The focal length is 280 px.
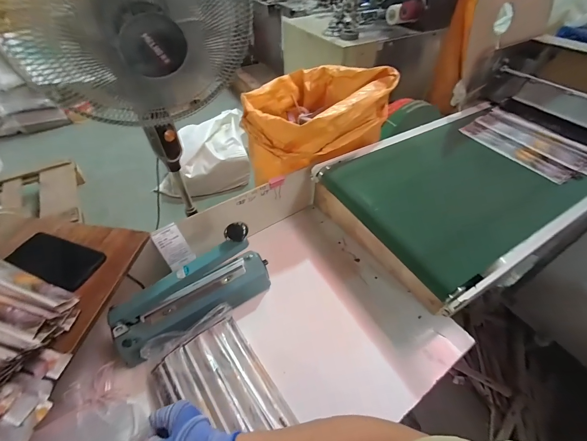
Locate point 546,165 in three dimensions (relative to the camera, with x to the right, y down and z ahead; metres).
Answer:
(0.631, -0.137, 0.688)

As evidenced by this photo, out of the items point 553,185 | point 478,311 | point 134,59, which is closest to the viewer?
point 134,59

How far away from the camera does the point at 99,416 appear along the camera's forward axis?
454 millimetres

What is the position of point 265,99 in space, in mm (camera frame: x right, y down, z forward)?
(-83, -357, 812)

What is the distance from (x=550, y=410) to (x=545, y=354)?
18.0 centimetres

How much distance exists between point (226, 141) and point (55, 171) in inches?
35.82

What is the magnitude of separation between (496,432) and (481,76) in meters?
1.103

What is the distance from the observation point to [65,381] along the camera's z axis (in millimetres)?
468

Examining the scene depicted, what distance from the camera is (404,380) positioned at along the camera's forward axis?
1.653 ft

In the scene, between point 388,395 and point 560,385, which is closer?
point 388,395

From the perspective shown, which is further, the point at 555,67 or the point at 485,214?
the point at 555,67

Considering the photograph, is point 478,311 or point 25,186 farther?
point 25,186

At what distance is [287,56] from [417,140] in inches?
50.73

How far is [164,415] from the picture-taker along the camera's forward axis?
354 mm

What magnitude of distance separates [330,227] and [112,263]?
19.86 inches

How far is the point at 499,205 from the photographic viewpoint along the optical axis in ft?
2.236

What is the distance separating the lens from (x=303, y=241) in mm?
724

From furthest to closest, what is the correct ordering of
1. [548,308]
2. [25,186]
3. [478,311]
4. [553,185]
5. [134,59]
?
[25,186]
[478,311]
[548,308]
[553,185]
[134,59]

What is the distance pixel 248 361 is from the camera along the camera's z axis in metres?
0.493

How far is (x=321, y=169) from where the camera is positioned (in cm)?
69.4

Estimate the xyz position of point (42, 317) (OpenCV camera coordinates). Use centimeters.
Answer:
(-35.3, 13.5, 38.6)

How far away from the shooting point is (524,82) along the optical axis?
84.0 cm

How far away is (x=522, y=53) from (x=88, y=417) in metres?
1.521
